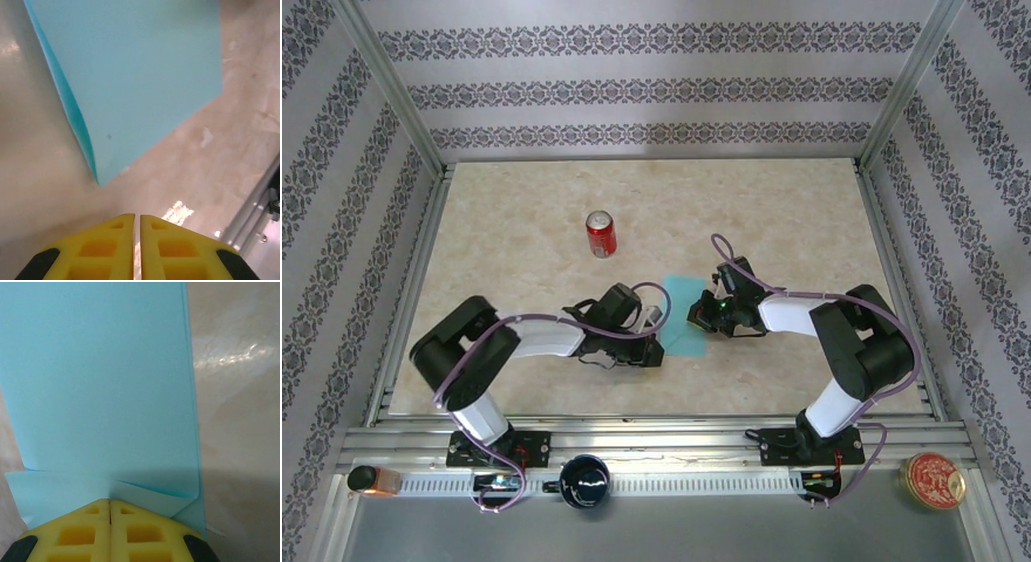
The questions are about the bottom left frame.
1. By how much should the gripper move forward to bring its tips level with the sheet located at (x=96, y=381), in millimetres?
Something like 8 mm.
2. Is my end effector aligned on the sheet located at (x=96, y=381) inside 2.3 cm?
No
